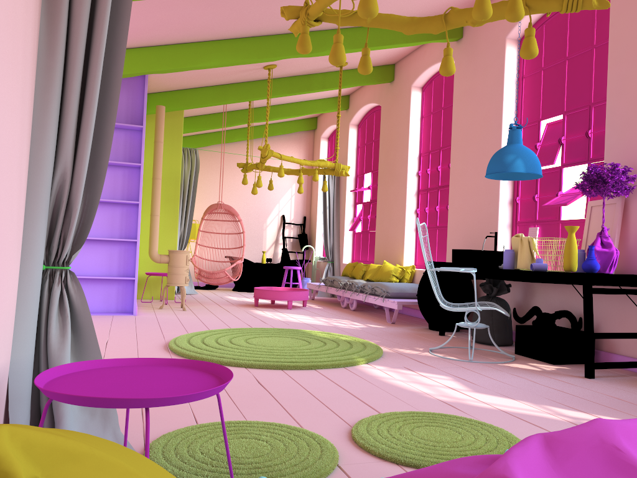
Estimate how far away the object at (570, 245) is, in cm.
464.2
